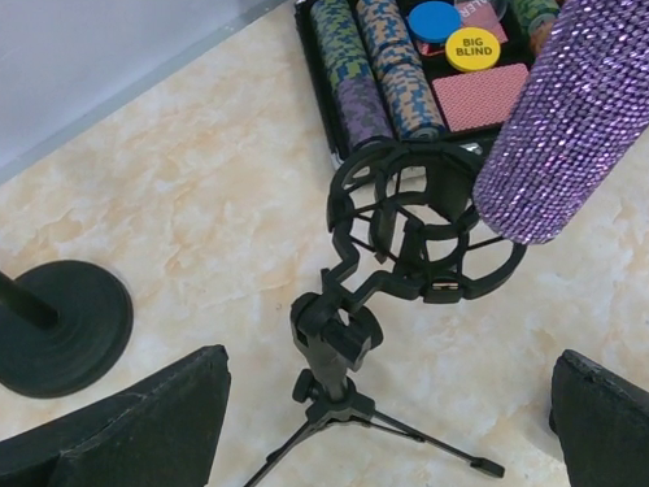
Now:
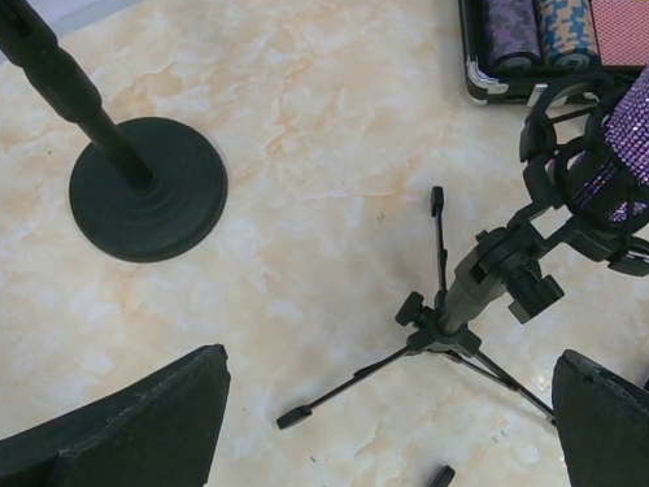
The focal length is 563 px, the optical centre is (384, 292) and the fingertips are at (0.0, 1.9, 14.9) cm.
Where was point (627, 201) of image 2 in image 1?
[422, 242]
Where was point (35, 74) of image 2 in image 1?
out of view
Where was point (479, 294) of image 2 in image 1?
[318, 355]
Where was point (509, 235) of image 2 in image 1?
[317, 297]
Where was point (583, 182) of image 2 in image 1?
[390, 235]
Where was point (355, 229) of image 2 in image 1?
[256, 323]
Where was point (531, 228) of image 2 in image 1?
[338, 286]
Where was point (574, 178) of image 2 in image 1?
[383, 234]
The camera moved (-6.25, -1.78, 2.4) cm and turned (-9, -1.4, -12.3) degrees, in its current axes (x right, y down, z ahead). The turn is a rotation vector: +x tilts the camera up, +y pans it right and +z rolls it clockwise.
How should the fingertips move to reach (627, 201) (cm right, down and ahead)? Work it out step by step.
Match in image 1: (422, 242)
Lens distortion: small
With the camera's turn undone = (422, 242) rotated by (9, 1.4, 12.3) degrees = (457, 162)
Disparity in x = 457 - 627 = -170 px
Pixels from centre = 457 - 384 = 73 px
Depth = (focal length * move right - pixels from centre * move ahead) / disparity = (563 * (-6.25) - 73 * 2.4) / (-170) = (-3518.75 - 175.2) / (-170) = -3693.95 / (-170) = 21.7 cm
Right of the camera = (x - centre x) * depth / focal length = (627 - 384) * 21.7 / 563 = 9.4 cm
Down from the camera = (y - centre y) * depth / focal length = (201 - 292) * 21.7 / 563 = -3.5 cm
From the fingertips = (right, down, depth) - fingertips = (9.4, -3.5, 21.7) - (0.0, 1.9, 14.9) = (9.4, -5.4, 6.8) cm
Between the fingers? no
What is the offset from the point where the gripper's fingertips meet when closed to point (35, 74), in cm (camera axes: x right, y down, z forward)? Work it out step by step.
Match in image 1: out of view, so can't triangulate
Depth ≈ 26.3 cm
Right of the camera ≈ -16.5 cm
Down from the camera ≈ -10.3 cm
From the fingertips = (right, down, depth) - fingertips = (-16.5, -10.3, 26.3) - (0.0, 1.9, 14.9) = (-16.5, -12.2, 11.4) cm
Between the fingers? no
